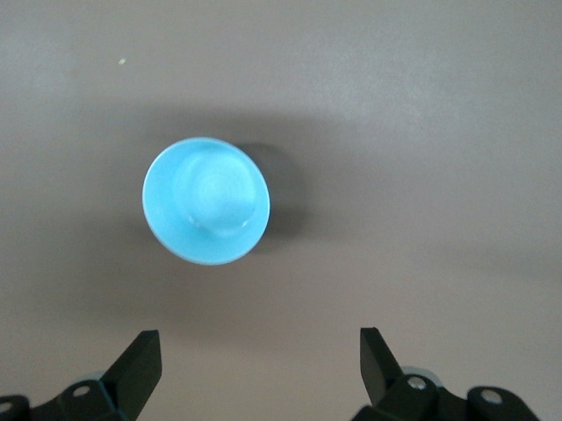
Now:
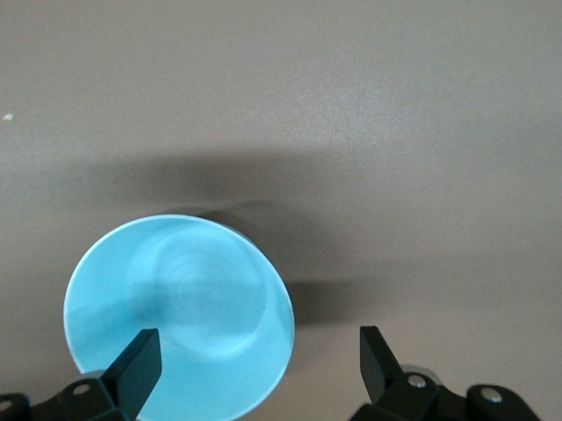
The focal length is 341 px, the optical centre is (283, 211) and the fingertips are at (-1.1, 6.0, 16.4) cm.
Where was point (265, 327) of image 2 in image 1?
[250, 221]
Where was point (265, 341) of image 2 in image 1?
[249, 229]
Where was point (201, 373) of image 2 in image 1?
[207, 237]
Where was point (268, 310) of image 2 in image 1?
[255, 213]
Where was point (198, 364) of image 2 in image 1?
[206, 231]
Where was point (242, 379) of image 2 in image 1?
[230, 245]
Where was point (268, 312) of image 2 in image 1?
[255, 214]
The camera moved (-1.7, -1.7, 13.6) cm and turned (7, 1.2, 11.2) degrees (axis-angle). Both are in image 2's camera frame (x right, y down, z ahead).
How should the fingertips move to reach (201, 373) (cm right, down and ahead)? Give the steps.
In image 1: (207, 237)
Lens distortion: small
With the camera's turn undone = (207, 237) rotated by (-7, -1.2, -11.2) degrees = (209, 295)
Shift in y = 295 − 373 = -78 px
Pixels from centre = 295 − 211 = 84 px
Depth = (focal length × move down − pixels from centre × move ahead) ÷ shift = (341 × (-1.7) − 84 × 13.6) ÷ (-78) = (-579.7 − 1142.4) ÷ (-78) = -1722.1 ÷ (-78) = 22.1 cm
Right of the camera = (x − centre x) × depth ÷ focal length = (201 − 283) × 22.1 ÷ 341 = -5.3 cm
Down from the camera = (y − centre y) × depth ÷ focal length = (373 − 211) × 22.1 ÷ 341 = 10.5 cm
From the fingertips = (right, down, depth) − fingertips = (-5.3, 10.5, 22.1) − (-1.1, 6.0, 16.4) = (-4.2, 4.5, 5.7) cm
Between the fingers? no
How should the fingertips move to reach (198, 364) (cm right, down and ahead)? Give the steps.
In image 1: (206, 231)
Lens distortion: small
With the camera's turn undone = (206, 231) rotated by (-7, -1.2, -11.2) degrees = (207, 289)
Shift in y = 289 − 364 = -75 px
Pixels from centre = 289 − 211 = 78 px
Depth = (focal length × move down − pixels from centre × move ahead) ÷ shift = (341 × (-1.7) − 78 × 13.6) ÷ (-75) = (-579.7 − 1060.8) ÷ (-75) = -1640.5 ÷ (-75) = 21.9 cm
Right of the camera = (x − centre x) × depth ÷ focal length = (198 − 283) × 21.9 ÷ 341 = -5.5 cm
Down from the camera = (y − centre y) × depth ÷ focal length = (364 − 211) × 21.9 ÷ 341 = 9.8 cm
From the fingertips = (right, down, depth) − fingertips = (-5.5, 9.8, 21.9) − (-1.1, 6.0, 16.4) = (-4.4, 3.8, 5.5) cm
Between the fingers? no
